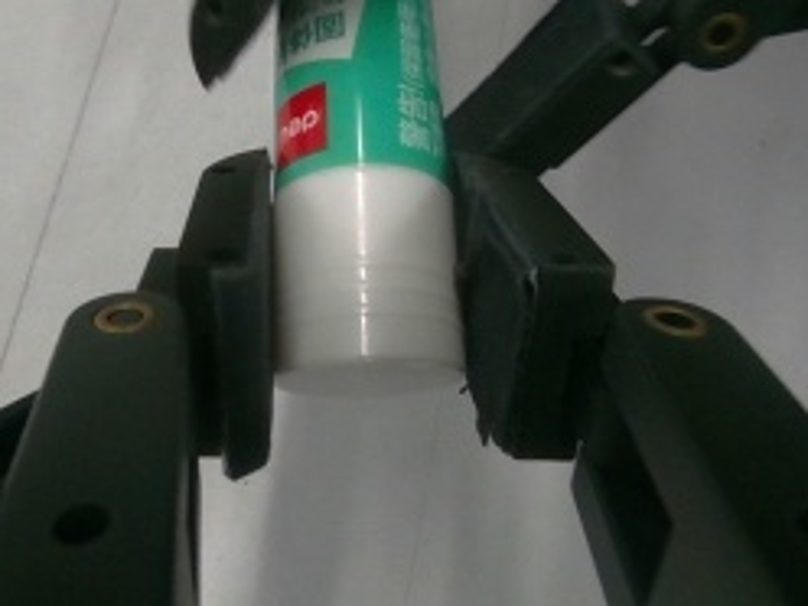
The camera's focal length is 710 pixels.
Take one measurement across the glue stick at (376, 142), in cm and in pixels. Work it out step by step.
Real size ≈ 2.0 cm
Opposite edges: (278, 145), (441, 141)
Apparent size = √((441 - 278)² + (145 - 141)²) = 163 px
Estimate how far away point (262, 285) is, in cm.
7.1
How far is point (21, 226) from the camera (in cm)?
15.4
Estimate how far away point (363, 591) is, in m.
0.142
